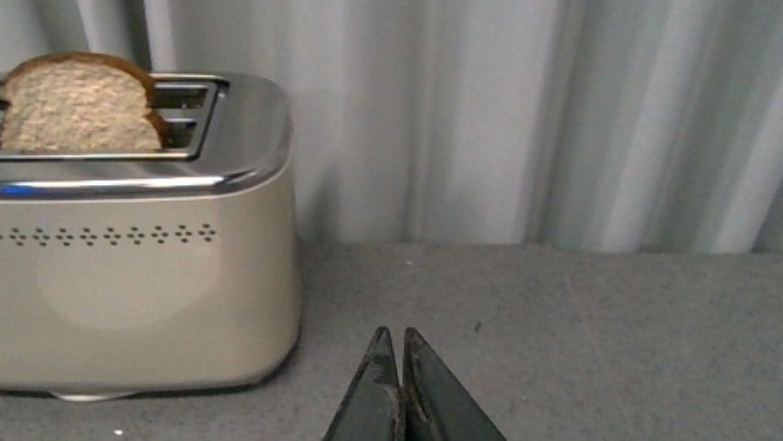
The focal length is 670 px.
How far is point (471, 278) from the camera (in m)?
0.569
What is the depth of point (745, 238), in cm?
59.3
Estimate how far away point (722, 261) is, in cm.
58.7
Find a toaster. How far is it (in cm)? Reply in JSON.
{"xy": [107, 273], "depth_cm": 39.0}
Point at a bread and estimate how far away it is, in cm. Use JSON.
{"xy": [74, 101], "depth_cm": 39.6}
